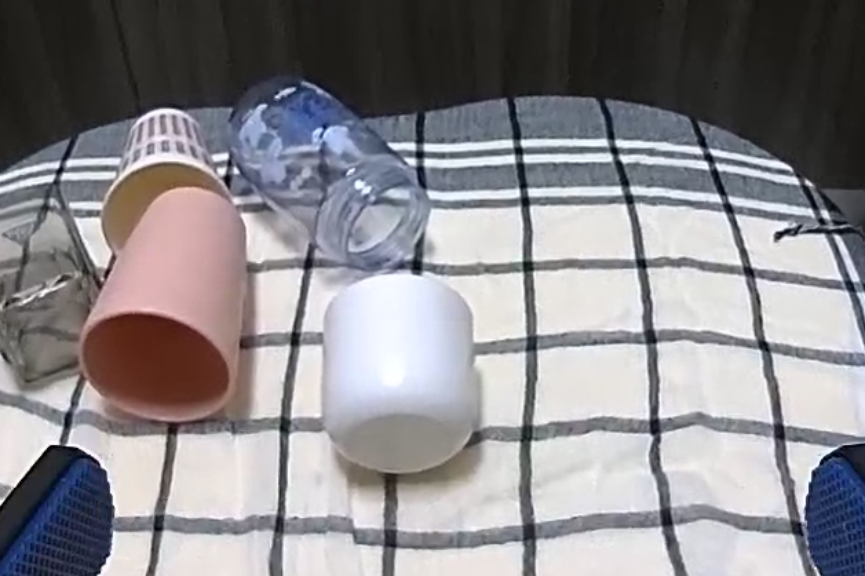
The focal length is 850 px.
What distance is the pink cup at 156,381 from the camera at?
Approximately 15.2 inches
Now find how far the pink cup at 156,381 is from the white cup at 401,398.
Approximately 5.3 inches
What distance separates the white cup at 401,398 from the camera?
Approximately 13.0 inches
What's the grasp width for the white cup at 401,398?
Approximately 2.5 inches
